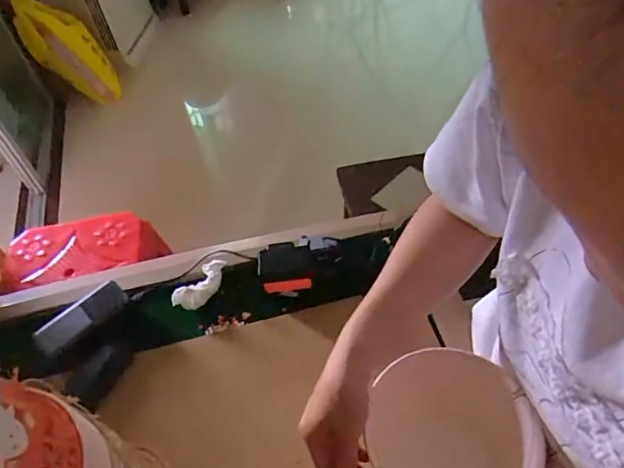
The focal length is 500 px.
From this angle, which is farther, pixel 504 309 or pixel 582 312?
pixel 504 309

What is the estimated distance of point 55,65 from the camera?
2311 mm

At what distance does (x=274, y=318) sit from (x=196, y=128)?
2.25 metres

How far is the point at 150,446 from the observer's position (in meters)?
0.57

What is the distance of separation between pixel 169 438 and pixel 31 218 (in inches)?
66.18

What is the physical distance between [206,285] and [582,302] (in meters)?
0.53

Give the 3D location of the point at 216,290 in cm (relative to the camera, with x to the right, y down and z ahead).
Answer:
(-14.1, 8.3, 74.3)

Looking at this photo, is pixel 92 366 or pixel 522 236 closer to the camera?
pixel 522 236

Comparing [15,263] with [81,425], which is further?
[15,263]

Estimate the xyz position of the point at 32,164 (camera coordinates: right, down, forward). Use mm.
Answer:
(-1227, -307, 2198)

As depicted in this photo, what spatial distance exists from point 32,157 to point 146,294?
178.8cm

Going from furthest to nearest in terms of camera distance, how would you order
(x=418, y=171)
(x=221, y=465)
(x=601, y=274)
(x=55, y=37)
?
(x=55, y=37), (x=418, y=171), (x=221, y=465), (x=601, y=274)

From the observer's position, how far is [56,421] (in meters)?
0.40

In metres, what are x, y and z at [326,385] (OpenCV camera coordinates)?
(0.013, 0.142, 0.468)

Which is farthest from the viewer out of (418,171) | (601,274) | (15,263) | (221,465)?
(418,171)

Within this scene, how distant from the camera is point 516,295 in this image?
15.86 inches

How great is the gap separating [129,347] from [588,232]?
1.978ft

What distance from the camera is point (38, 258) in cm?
104.1

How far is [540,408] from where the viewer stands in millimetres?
424

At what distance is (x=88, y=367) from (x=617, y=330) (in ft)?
2.07

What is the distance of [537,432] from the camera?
47.0 cm

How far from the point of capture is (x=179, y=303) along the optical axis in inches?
28.52

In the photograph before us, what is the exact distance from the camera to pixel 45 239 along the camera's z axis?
104.9 cm
